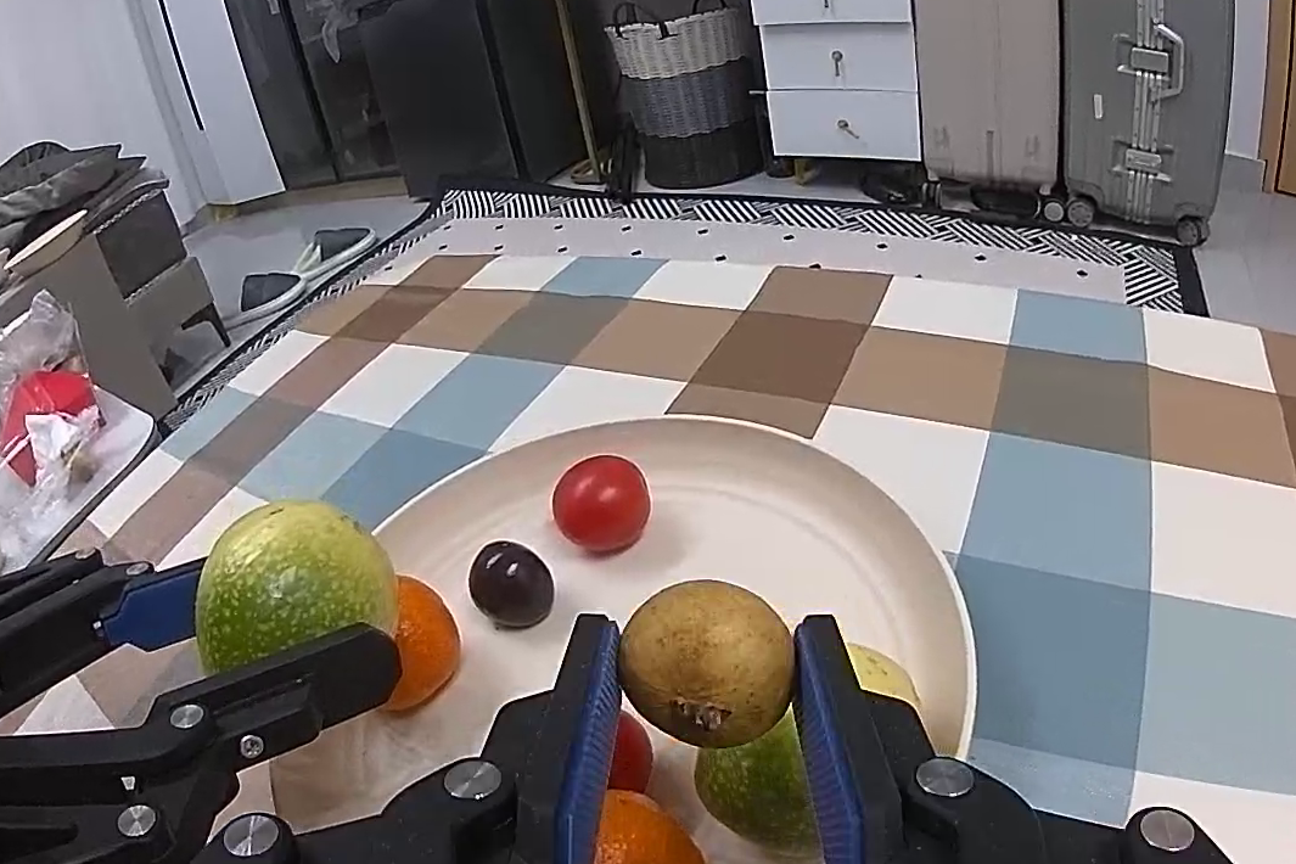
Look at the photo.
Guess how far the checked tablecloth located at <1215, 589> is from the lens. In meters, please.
approx. 0.218 m

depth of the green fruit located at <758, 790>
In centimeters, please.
approx. 15.5 cm

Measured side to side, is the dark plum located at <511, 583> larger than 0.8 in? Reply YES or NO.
YES

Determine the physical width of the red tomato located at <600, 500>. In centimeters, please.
approx. 3.6 cm

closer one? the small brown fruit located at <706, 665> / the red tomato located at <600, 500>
the small brown fruit

